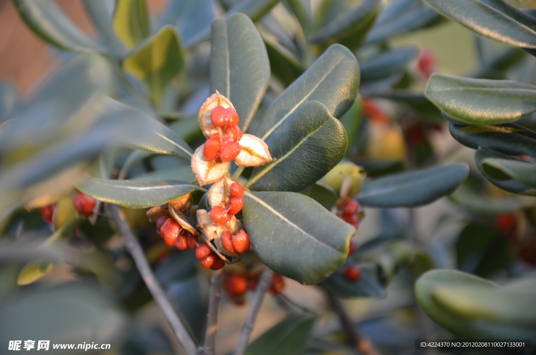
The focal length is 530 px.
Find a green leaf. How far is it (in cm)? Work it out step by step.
Position in the image: (136, 191)
Opposite edges: (76, 187), (203, 190)
Apparent span = √((203 - 76)² + (190 - 187)²) = 127 px
Real span ≈ 2.9 cm
Distance = focal length × real span / apparent span = 530 × 2.9 / 127 = 12.1 cm
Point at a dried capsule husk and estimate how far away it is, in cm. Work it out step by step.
Position in the image: (216, 235)
Opposite edges: (199, 209), (233, 262)
Apparent span = √((233 - 199)² + (262 - 209)²) = 63 px
Real span ≈ 1.5 cm
Distance = focal length × real span / apparent span = 530 × 1.5 / 63 = 12.6 cm
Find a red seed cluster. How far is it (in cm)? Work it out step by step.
Position in the image: (225, 136)
Opposite edges: (221, 160), (227, 108)
Apparent span = √((227 - 221)² + (160 - 108)²) = 52 px
Real span ≈ 1.2 cm
Distance = focal length × real span / apparent span = 530 × 1.2 / 52 = 12.2 cm
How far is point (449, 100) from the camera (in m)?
0.13
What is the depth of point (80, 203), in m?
0.15
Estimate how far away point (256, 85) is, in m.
0.14
